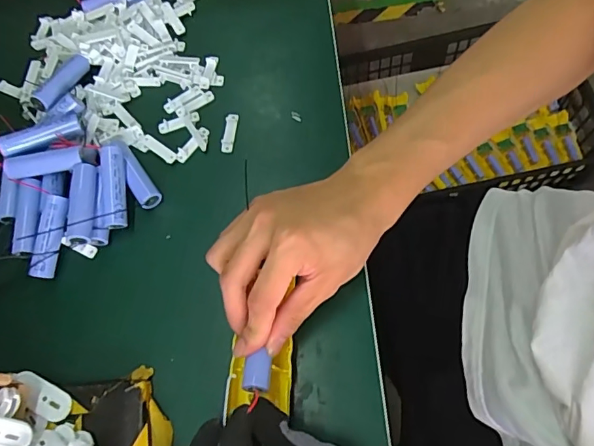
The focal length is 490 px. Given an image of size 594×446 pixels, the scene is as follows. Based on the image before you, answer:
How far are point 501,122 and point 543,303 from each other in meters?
0.143

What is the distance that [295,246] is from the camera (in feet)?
0.955

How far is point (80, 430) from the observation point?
0.329m

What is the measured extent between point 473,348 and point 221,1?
410mm

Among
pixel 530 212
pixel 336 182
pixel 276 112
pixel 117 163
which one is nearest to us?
pixel 336 182

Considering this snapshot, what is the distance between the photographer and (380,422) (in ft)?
1.099

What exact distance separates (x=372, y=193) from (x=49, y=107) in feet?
0.924

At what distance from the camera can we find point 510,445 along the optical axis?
43.6 centimetres

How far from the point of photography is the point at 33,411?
332 millimetres

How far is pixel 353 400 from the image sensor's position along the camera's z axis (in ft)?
1.118

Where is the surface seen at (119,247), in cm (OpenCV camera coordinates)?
(-14.2, 2.0, 38.9)

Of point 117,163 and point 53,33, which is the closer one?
point 117,163

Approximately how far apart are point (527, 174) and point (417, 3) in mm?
602

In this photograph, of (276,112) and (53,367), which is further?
(276,112)

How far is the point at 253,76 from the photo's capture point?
443 millimetres

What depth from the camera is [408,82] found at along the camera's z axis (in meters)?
1.226

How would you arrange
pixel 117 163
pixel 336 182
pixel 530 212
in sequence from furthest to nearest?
pixel 530 212 → pixel 117 163 → pixel 336 182

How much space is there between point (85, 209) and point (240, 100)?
159 millimetres

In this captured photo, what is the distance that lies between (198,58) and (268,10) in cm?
8.8

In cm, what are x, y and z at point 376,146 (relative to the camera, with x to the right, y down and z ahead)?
(5.7, -5.4, 34.7)

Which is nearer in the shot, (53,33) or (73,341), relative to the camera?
(73,341)

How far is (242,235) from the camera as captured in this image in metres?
0.322

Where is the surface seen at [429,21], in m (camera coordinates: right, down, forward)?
(0.358, -0.543, 1.310)
